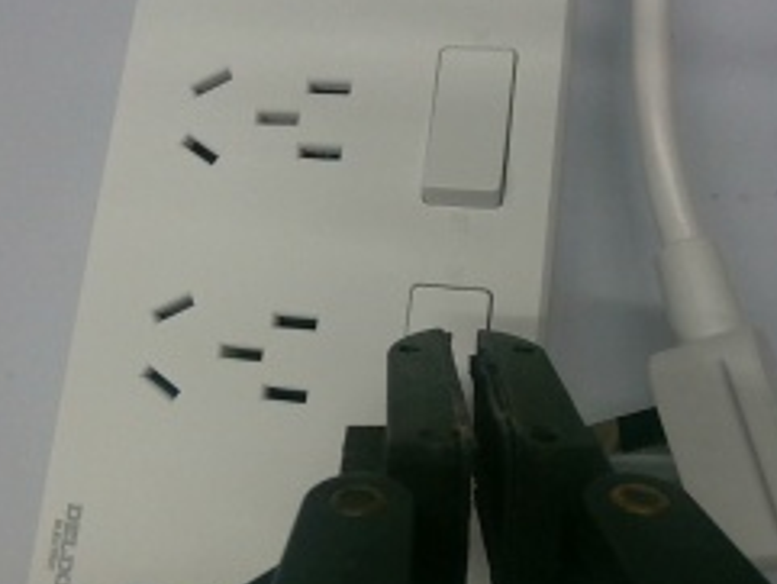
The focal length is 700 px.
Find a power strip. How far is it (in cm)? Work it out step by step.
Position in the image: (327, 208)
Endpoints: (93, 245), (540, 326)
Span in the image = √((540 − 93)² + (326 − 245)²) = 454 px
Actual span ≈ 8.4 cm
Distance = focal length × actual span / span in the image = 700 × 8.4 / 454 = 13.0 cm
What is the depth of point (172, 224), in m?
0.130
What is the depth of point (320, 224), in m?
0.125
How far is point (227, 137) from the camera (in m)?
0.130
